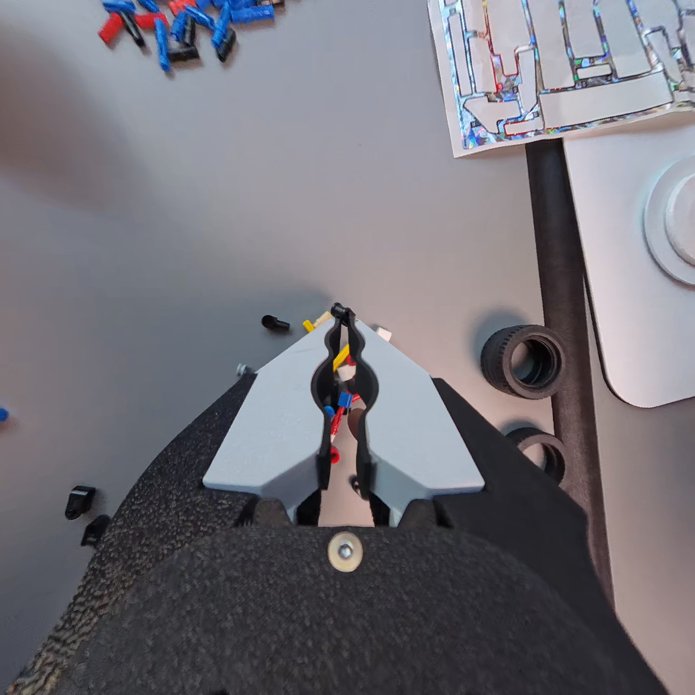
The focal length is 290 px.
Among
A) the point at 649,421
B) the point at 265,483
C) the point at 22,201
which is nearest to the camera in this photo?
the point at 265,483

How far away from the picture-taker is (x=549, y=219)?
18.8 cm

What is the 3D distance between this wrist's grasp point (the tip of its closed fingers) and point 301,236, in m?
0.061

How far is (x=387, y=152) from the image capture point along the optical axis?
0.582 ft

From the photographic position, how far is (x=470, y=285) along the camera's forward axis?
18.4cm

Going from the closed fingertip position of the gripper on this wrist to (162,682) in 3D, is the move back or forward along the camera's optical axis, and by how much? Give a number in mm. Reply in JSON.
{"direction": "back", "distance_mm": 116}

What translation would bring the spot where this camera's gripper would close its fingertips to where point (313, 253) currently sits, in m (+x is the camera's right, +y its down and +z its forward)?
(-0.020, -0.042, 0.021)

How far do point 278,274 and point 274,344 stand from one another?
0.041 m

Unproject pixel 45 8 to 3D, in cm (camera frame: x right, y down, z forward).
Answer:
(-16.3, -18.2, 15.7)

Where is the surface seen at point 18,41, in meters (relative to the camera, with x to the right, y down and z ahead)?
(-0.176, -0.164, 0.156)

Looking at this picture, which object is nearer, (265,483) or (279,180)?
(265,483)

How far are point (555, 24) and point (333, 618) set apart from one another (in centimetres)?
31.2

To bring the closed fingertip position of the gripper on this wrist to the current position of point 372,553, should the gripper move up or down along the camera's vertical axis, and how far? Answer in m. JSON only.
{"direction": "down", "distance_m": 0.049}

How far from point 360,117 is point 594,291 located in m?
0.184

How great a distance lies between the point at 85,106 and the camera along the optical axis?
160 millimetres

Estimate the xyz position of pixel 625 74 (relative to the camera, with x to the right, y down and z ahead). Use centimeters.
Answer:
(17.8, -17.5, 18.7)

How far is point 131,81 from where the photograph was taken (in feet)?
0.532

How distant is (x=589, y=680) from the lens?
3.8cm

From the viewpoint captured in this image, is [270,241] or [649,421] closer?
[270,241]

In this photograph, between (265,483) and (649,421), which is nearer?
(265,483)

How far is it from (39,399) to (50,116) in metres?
0.154

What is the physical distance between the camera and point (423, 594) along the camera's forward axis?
0.045m

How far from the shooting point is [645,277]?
0.192 m

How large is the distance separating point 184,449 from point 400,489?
0.053 metres

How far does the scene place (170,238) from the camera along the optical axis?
16.6 cm

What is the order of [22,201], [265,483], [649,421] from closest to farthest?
[265,483]
[22,201]
[649,421]

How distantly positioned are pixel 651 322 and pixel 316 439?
24.3 centimetres
